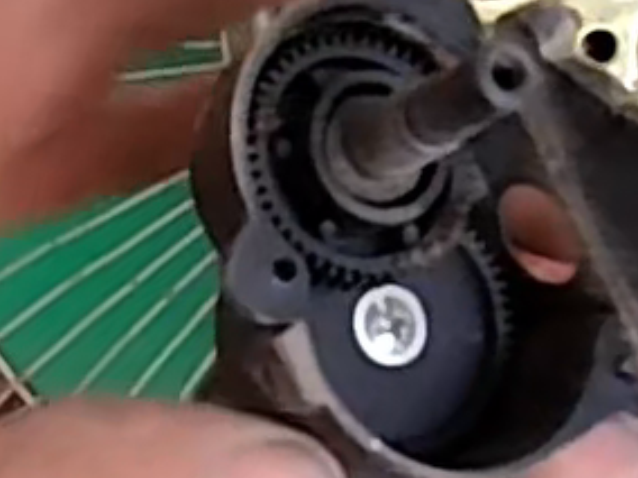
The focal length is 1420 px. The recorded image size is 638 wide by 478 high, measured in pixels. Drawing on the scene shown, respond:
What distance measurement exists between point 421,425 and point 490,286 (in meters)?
0.019

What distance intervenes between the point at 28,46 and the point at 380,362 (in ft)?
0.183

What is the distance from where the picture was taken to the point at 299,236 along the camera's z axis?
15.2 cm

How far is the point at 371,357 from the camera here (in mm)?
167

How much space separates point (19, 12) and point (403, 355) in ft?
0.195

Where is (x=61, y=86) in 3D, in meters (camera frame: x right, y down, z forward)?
(-0.033, -0.020, 0.181)

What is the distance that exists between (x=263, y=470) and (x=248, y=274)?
2.0 centimetres

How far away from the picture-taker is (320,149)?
0.150 metres

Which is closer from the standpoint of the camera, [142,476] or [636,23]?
[142,476]

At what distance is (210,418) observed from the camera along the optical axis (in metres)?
0.145

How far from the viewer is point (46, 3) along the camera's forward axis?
16.2cm

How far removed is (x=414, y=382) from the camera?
17.0 centimetres

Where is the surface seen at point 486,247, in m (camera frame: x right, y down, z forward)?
(0.020, 0.001, 0.174)

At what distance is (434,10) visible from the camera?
159mm

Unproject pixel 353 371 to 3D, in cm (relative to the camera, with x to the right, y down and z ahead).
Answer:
(0.4, 1.5, 16.6)

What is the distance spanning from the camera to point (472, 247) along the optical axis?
174mm

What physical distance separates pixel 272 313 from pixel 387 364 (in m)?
0.028

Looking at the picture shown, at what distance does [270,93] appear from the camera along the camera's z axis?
0.153 m

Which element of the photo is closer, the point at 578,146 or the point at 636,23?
the point at 578,146
